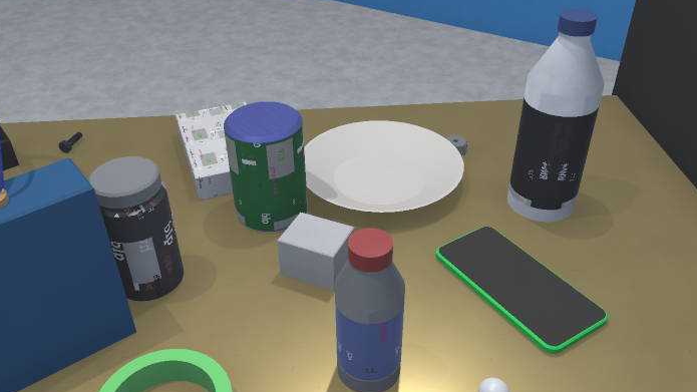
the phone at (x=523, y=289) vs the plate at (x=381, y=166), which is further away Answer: the plate
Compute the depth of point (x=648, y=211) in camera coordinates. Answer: about 0.66 m
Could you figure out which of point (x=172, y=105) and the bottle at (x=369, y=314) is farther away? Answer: point (x=172, y=105)
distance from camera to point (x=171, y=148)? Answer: about 0.77 m
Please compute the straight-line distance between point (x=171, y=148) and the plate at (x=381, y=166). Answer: about 0.25 m
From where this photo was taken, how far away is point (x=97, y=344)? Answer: about 0.51 m
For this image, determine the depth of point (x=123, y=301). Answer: about 0.51 m
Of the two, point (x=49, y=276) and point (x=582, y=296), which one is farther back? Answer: point (x=582, y=296)
